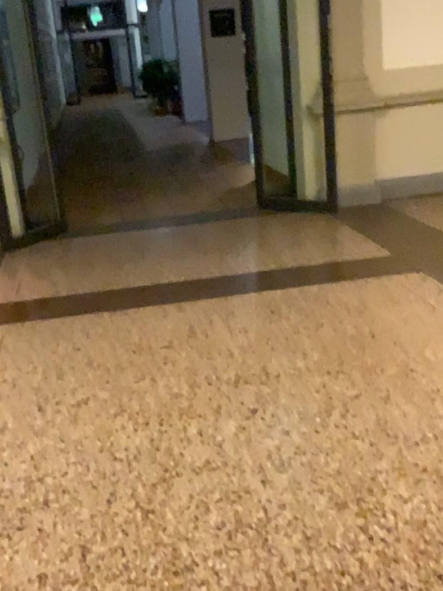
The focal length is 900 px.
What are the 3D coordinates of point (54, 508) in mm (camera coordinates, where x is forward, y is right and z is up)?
(3020, -564, -721)

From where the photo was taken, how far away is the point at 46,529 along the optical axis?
289 centimetres

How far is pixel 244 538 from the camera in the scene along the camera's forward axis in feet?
8.92

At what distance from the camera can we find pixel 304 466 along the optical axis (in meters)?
3.16

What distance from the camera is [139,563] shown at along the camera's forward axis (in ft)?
8.65

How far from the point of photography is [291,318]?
15.8 ft

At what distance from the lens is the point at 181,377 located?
13.5ft

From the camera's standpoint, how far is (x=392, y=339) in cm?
440

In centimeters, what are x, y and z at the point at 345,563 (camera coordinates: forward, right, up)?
(254, 35, -76)

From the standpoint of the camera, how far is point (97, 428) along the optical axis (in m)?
3.65

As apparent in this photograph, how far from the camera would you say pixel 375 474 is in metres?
3.06
